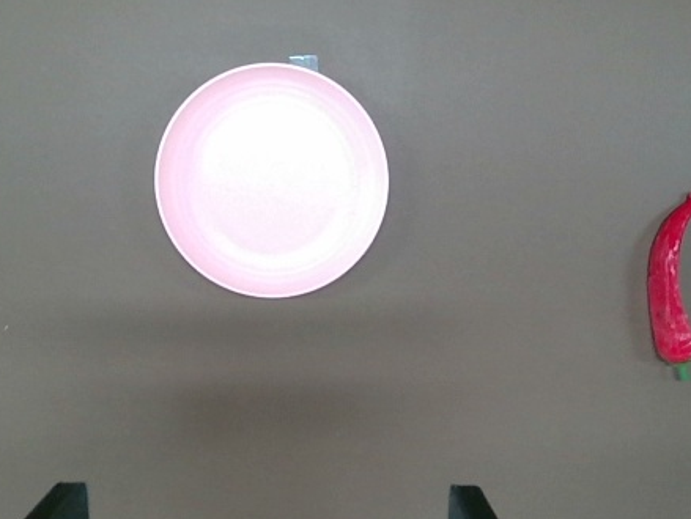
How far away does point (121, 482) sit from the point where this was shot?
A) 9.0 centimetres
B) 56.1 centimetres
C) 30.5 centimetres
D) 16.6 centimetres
B

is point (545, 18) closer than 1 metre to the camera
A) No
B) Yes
B

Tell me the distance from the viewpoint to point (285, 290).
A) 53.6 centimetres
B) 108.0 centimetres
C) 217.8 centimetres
A

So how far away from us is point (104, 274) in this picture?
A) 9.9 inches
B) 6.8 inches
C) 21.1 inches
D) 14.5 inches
C

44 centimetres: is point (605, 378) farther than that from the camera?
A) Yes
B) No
A

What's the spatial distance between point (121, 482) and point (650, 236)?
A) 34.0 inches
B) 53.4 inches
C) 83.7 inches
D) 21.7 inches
D

